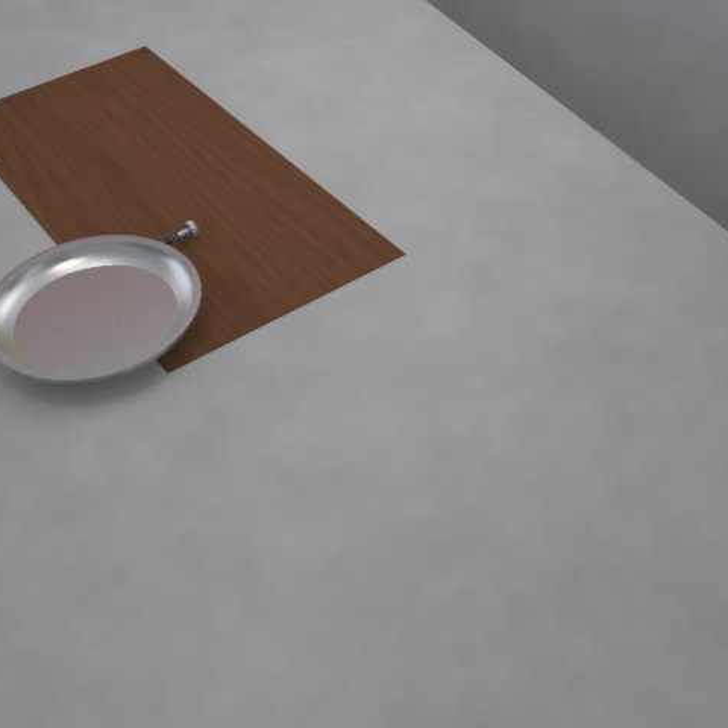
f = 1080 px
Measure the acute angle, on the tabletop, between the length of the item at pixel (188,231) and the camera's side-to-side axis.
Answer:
41°.
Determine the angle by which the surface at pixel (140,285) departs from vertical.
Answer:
90°.
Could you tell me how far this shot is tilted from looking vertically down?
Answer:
46°.
